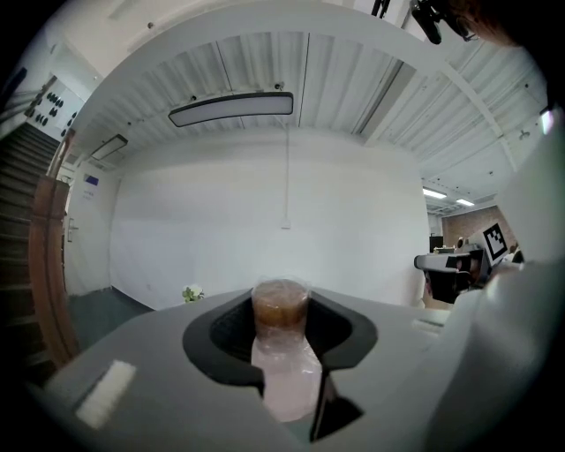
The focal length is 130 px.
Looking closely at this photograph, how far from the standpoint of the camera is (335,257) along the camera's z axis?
129.0 cm

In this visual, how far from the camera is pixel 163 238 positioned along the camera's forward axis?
134.2 cm

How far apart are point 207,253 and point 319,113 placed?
83.34 inches

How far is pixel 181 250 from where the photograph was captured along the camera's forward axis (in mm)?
1318

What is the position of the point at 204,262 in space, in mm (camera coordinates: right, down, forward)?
(-836, 410, 1294)

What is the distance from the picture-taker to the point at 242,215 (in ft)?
4.50

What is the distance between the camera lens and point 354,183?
1.42 m

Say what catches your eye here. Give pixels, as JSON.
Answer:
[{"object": "small bottle", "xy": [280, 346]}]

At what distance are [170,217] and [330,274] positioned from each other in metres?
1.98

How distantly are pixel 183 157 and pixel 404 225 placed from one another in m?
3.12

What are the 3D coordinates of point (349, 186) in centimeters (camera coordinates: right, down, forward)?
(77.8, -44.2, 141.6)

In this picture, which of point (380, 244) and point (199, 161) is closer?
point (380, 244)

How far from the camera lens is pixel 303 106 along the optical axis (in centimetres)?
125.3

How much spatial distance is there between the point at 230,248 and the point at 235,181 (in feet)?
2.47

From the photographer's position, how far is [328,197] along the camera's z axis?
4.577 ft

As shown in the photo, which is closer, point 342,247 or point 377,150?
point 342,247

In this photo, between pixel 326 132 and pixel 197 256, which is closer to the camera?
pixel 197 256

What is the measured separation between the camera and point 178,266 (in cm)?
128.8
